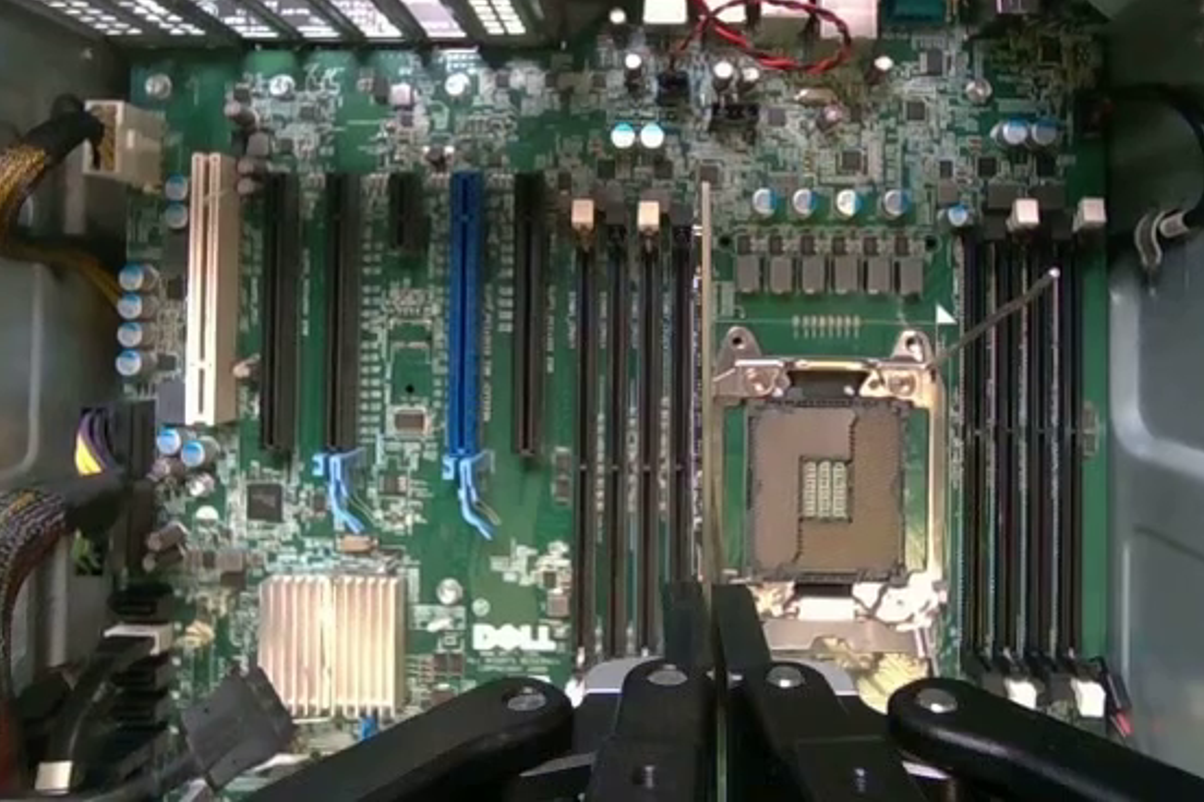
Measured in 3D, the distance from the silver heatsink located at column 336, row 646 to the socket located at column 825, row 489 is 165 mm.
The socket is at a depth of 276 mm.
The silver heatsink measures 46 mm across.
